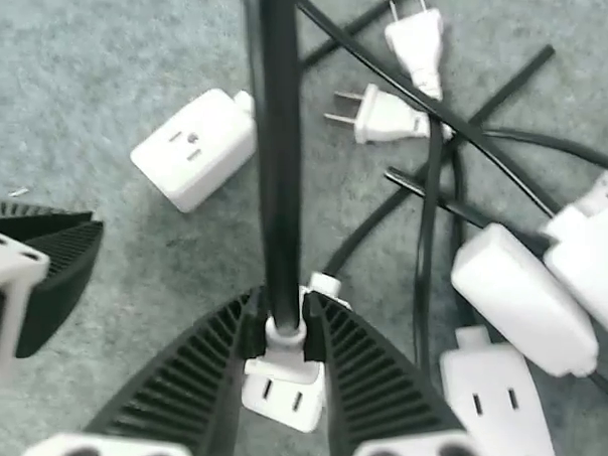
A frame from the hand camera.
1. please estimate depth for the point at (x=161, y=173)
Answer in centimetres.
18.7 centimetres
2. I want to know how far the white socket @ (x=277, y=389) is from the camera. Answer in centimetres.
16.8 centimetres
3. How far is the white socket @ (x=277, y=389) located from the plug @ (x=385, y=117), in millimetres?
115 millimetres
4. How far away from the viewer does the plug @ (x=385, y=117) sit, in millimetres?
187 millimetres
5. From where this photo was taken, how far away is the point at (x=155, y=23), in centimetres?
23.0 centimetres
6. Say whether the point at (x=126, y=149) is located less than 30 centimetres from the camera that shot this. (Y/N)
Y
